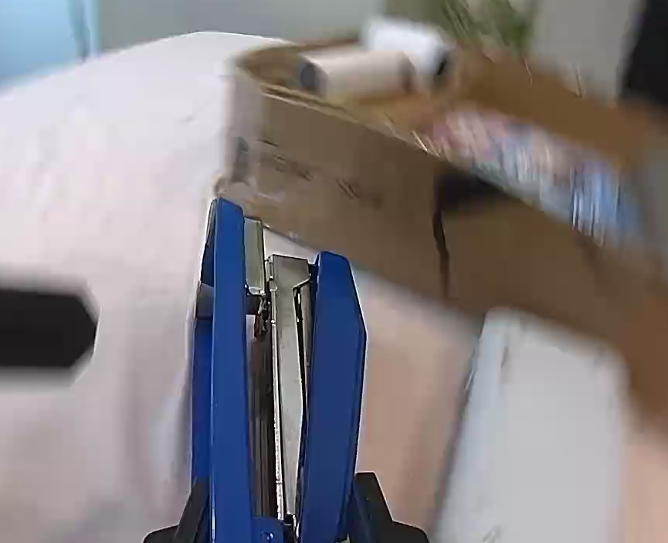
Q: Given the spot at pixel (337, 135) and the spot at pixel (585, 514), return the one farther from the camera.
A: The spot at pixel (337, 135).
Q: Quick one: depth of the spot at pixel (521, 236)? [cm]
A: 18.9cm.
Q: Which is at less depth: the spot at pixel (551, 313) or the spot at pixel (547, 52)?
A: The spot at pixel (551, 313).
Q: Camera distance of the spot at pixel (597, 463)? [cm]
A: 14.2cm.
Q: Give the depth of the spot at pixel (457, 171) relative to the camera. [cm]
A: 19.2cm.
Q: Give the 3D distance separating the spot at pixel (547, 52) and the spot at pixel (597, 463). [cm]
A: 110.6cm.
